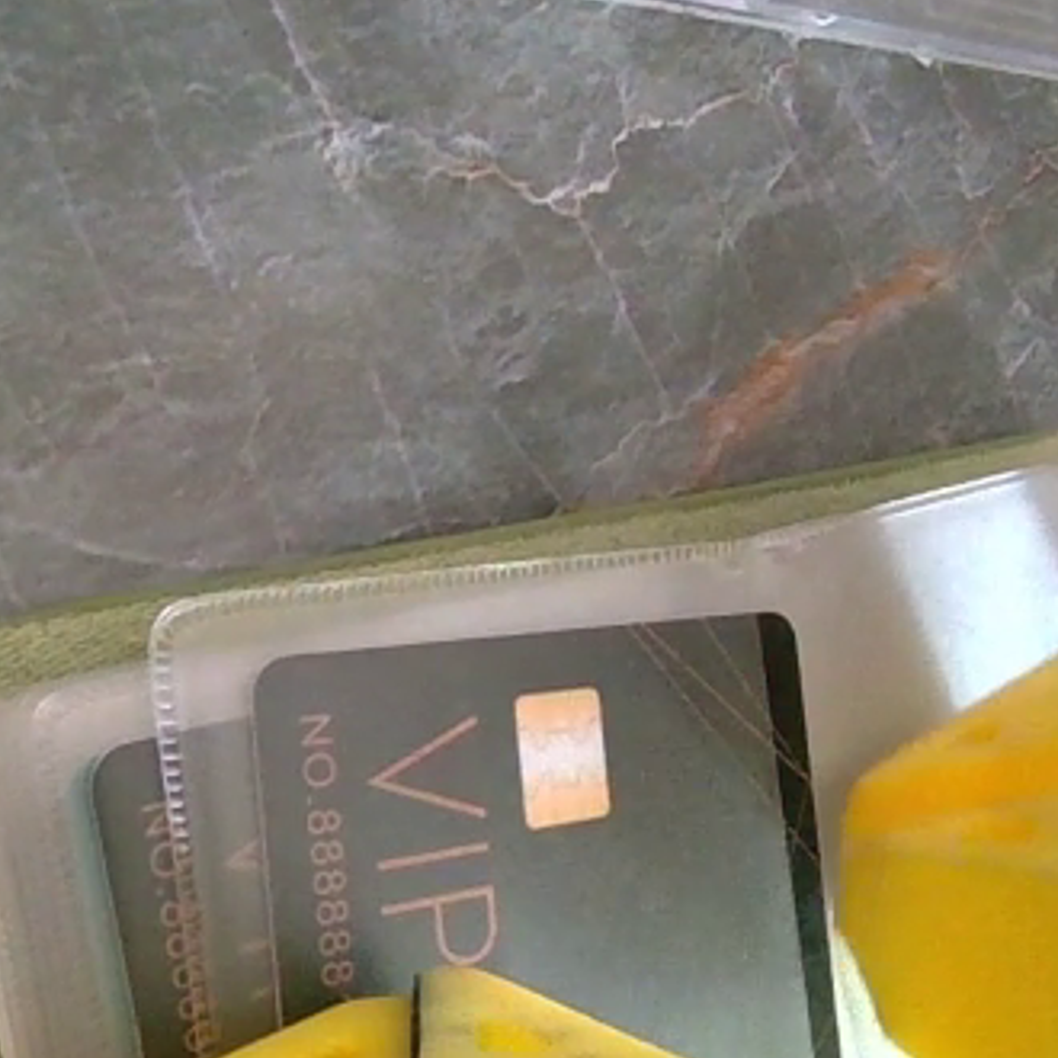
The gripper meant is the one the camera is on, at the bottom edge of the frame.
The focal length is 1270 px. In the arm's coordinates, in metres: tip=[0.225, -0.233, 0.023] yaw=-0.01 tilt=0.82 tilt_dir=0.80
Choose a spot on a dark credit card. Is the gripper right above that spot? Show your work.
Dark credit card: pixel (569, 809)
Spot straight below the gripper: (333, 1010)
Gap right in the picture: about 0.018 m
Gap up in the picture: about 0.016 m
Picture right, in the arm's axes = (cos(yaw), sin(yaw)) = (cos(-0.01), sin(-0.01)) = (1.000, -0.010)
Picture up, in the arm's axes = (-sin(yaw), cos(yaw)) = (0.010, 1.000)
Move = gap right * picture right + gap up * picture up = 0.018 * (1.000, -0.010) + 0.016 * (0.010, 1.000) = (0.018, 0.016) m
New position = tip + move = (0.225, -0.233) + (0.018, 0.016) = (0.243, -0.217) m
Distance to move = sqrt(0.018^2 + 0.016^2) = 0.024 m
Lined up (within 0.02 m)? 0.024 >= 0.02, so no
